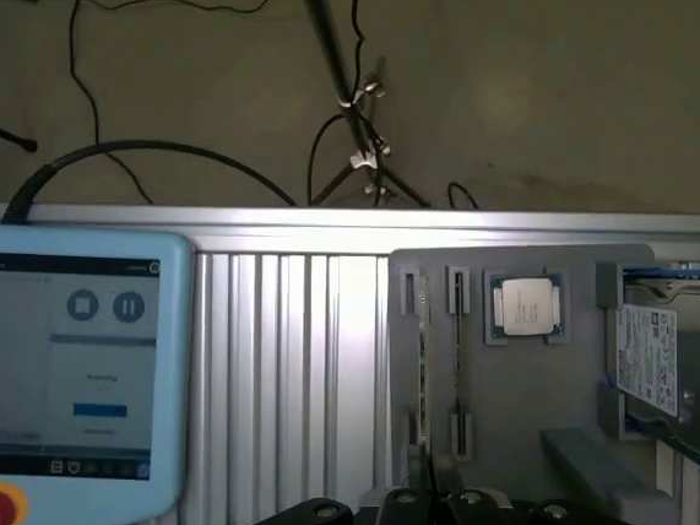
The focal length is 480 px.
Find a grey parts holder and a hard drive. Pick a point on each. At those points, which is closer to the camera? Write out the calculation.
Grey parts holder: pixel (525, 387), depth ≈ 37.6 cm
Hard drive: pixel (699, 372), depth ≈ 25.6 cm
Compare the depths: 25.6 < 37.6
Answer: hard drive
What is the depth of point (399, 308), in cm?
36.3
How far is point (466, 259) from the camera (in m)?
0.375
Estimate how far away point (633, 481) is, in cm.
26.6
